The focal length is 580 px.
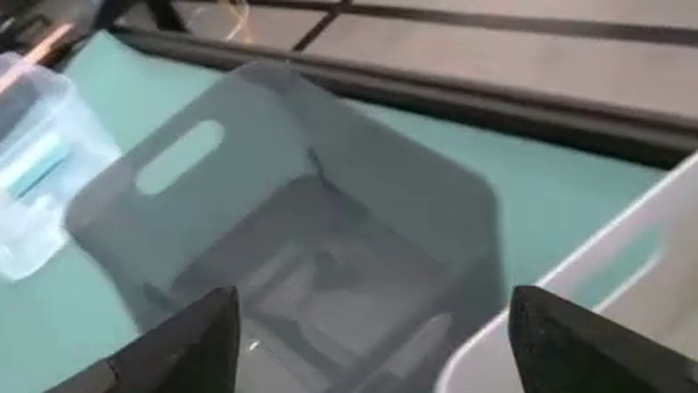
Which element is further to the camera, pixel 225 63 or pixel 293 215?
pixel 225 63

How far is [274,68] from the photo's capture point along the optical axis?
0.30 metres

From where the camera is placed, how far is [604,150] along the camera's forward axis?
28.3cm

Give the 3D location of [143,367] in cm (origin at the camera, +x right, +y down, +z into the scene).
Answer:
(-2.5, 2.1, 6.9)

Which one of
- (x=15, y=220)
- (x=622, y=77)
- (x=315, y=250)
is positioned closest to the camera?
(x=315, y=250)

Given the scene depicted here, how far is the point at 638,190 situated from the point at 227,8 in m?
2.63

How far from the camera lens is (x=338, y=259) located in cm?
30.6

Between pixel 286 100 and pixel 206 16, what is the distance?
256.9cm

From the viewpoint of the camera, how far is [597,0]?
1.73 meters

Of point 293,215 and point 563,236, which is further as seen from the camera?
point 293,215

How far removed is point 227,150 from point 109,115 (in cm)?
24.1

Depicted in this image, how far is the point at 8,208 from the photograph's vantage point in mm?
377

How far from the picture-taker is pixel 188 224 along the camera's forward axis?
13.04 inches

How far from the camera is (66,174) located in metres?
0.40

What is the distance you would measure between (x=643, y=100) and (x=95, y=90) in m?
1.28

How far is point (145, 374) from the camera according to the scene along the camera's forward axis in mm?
67

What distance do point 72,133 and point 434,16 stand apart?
176.3 cm

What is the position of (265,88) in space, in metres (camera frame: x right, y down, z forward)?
(-0.047, -0.059, 0.316)

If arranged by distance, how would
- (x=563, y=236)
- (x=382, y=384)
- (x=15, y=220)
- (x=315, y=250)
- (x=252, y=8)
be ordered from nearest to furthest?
(x=382, y=384), (x=563, y=236), (x=315, y=250), (x=15, y=220), (x=252, y=8)

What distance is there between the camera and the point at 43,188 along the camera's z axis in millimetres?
392

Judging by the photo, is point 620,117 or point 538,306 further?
point 620,117

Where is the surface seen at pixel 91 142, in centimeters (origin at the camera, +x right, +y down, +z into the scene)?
(-18.5, -3.9, 40.4)

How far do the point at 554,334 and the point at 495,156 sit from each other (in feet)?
0.75
